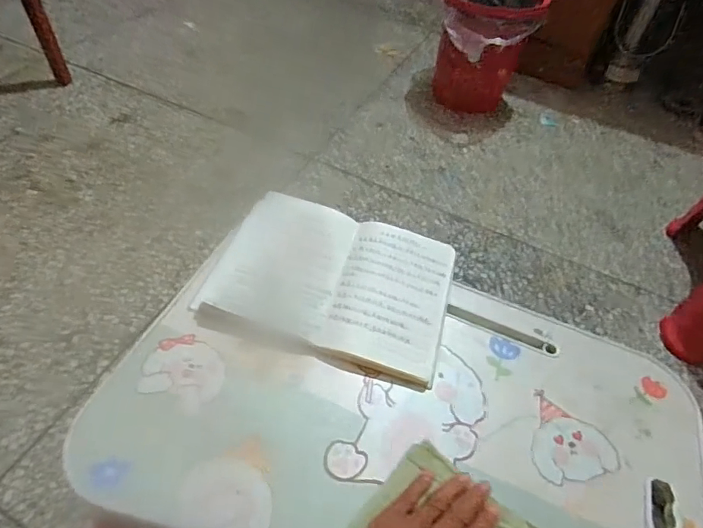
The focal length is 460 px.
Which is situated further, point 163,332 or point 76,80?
point 76,80

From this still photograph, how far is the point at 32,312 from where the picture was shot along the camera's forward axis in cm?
78.0

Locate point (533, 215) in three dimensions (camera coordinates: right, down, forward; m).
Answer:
(0.404, -0.108, 1.041)

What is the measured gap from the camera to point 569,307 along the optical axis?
89.1cm

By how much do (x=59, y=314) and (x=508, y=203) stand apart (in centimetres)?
92.7

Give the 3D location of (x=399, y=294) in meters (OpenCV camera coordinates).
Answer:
(0.057, 0.036, 0.564)

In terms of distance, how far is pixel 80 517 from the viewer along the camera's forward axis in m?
0.593

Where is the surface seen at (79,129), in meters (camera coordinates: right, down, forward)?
(-0.635, -0.312, 1.053)

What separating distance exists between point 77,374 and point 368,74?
3.508 ft

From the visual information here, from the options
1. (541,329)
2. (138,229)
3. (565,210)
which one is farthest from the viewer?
(565,210)

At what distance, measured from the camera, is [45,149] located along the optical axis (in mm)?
995

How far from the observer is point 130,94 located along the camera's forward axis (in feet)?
3.814

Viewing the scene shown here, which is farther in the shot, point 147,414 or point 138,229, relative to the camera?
point 138,229

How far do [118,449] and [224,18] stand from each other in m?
1.466

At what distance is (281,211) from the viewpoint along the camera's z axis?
61.5 centimetres

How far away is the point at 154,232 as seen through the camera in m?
0.905

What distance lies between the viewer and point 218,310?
53.3 centimetres

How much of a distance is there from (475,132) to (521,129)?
121 millimetres

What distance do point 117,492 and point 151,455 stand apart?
3.8 centimetres

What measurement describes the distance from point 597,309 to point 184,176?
89.4cm

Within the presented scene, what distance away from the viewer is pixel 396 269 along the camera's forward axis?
1.927 ft

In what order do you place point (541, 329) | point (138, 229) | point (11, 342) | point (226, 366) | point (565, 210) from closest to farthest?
point (226, 366) < point (541, 329) < point (11, 342) < point (138, 229) < point (565, 210)

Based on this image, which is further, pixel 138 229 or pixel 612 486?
pixel 138 229
